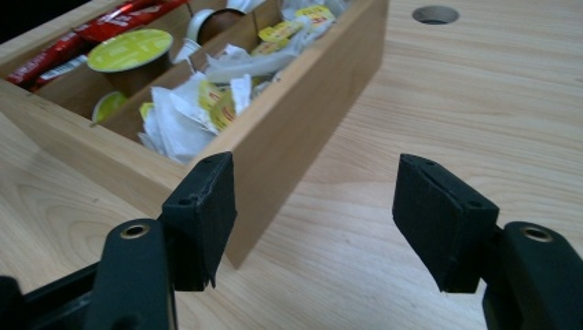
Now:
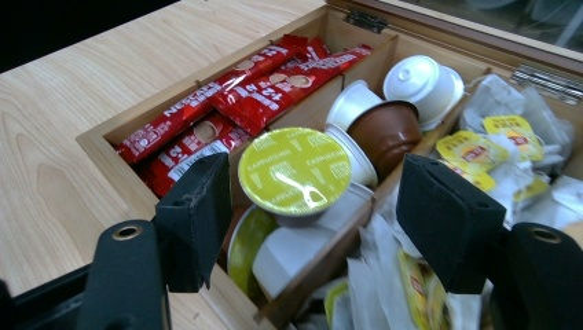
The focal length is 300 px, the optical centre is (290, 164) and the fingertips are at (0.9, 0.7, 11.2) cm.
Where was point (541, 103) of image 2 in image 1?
out of view
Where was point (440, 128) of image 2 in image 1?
[254, 17]
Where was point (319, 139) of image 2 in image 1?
[152, 32]
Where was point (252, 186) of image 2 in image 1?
[95, 63]
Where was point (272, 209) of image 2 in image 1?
[107, 70]
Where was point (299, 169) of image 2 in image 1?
[131, 48]
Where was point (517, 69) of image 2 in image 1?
out of view
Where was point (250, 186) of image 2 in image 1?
[94, 63]
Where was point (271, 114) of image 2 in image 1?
[122, 30]
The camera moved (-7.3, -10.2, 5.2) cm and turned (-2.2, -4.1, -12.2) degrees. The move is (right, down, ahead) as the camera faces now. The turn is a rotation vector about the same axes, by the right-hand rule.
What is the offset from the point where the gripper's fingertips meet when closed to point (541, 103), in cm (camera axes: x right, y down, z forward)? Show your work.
Same point in image 1: out of view, so can't triangulate
Estimated depth: about 18.0 cm
Right of the camera = (x - centre x) * depth / focal length = (541 - 290) * 18.0 / 300 = 15.1 cm
Down from the camera = (y - centre y) * depth / focal length = (103 - 164) * 18.0 / 300 = -3.7 cm
From the fingertips = (right, down, depth) - fingertips = (15.1, -3.7, 18.0) - (0.9, 0.7, 11.2) = (14.2, -4.4, 6.8) cm
If I closed now, would that point be between the fingertips? no
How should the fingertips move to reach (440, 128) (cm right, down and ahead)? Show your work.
Same point in image 1: (254, 17)
Lens distortion: small
Corrected for the turn = (254, 17) rotated by (2.2, 4.1, 12.2) degrees = (309, 1)
Shift in x = 309 - 440 = -131 px
Pixels from centre = 309 - 290 = 19 px
Depth = (focal length * move right - pixels from centre * move ahead) / shift = (300 * (-7.3) - 19 * 5.2) / (-131) = (-2190 - 98.8) / (-131) = -2288.8 / (-131) = 17.5 cm
Right of the camera = (x - centre x) * depth / focal length = (440 - 290) * 17.5 / 300 = 8.8 cm
Down from the camera = (y - centre y) * depth / focal length = (128 - 164) * 17.5 / 300 = -2.1 cm
From the fingertips = (right, down, depth) - fingertips = (8.8, -2.1, 17.5) - (0.9, 0.7, 11.2) = (7.9, -2.8, 6.3) cm
If I closed now, would that point be between the fingertips? no
